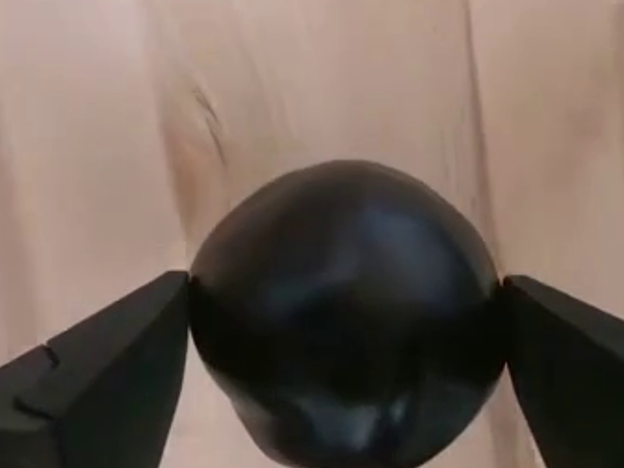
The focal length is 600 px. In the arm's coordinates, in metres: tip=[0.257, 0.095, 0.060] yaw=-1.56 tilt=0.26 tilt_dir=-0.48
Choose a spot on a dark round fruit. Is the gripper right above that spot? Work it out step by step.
Dark round fruit: pixel (346, 311)
Spot straight below the gripper: (358, 295)
Error right in the image ≈ -0.006 m
Error up in the image ≈ 0.004 m
Image right, in the arm's axes = (cos(yaw), sin(yaw)) = (cos(-1.56), sin(-1.56)) = (0.011, -1.000)
Image up, in the arm's axes = (-sin(yaw), cos(yaw)) = (1.000, 0.011)
Move = error right × image right + error up × image up = -0.006 × (0.011, -1.000) + 0.004 × (1.000, 0.011) = (0.004, 0.006) m
New position = tip + move = (0.257, 0.095) + (0.004, 0.006) = (0.261, 0.101) m
Length of the move = √(0.004² + 0.006²) = 0.007 m
Lined up (within 0.02 m)? 0.007 < 0.02, so yes
